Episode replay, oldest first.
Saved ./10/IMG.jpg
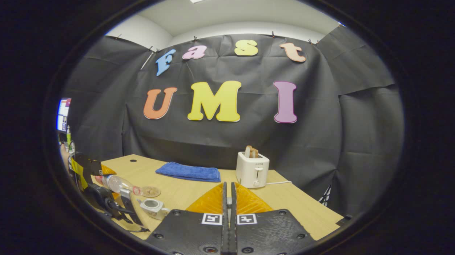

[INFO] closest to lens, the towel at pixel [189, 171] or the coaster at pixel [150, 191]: coaster
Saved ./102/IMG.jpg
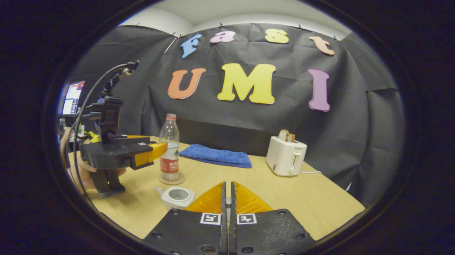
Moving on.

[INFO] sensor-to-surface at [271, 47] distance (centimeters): 62
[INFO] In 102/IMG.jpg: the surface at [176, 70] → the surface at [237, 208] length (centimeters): 114
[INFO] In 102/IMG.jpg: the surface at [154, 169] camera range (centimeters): 36
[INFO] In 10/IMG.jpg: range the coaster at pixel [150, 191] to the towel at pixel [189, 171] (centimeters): 29
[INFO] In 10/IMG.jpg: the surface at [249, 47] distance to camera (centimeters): 76
